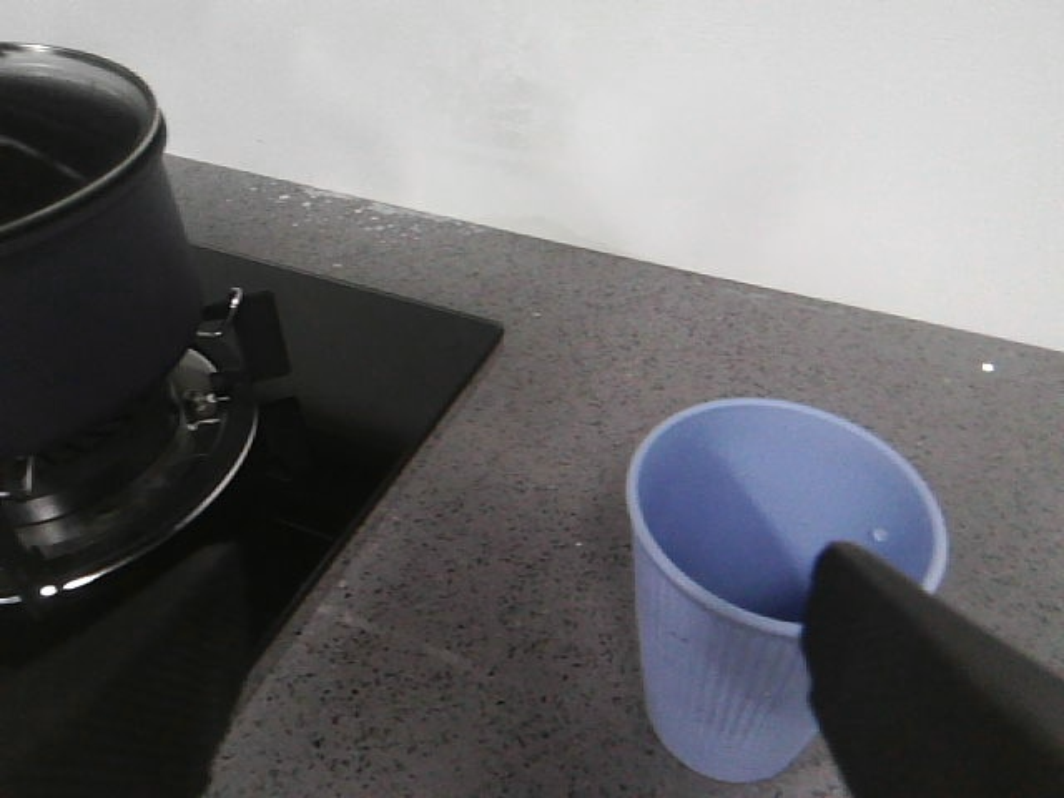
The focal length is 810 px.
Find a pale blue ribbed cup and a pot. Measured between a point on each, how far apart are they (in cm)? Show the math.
Pale blue ribbed cup: pixel (757, 582), depth ≈ 27.6 cm
Pot: pixel (75, 250), depth ≈ 25.8 cm
Offset in the image plane ≈ 24.5 cm
Depth offset = 27.6 - 25.8 = 1.8 cm
Straight-line distance = √(offset in the image plane² + depth offset²) = √(24.5² + 1.8²) = 24.6 cm
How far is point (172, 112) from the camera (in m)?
0.577
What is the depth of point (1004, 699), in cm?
7.2
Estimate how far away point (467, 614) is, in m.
0.313
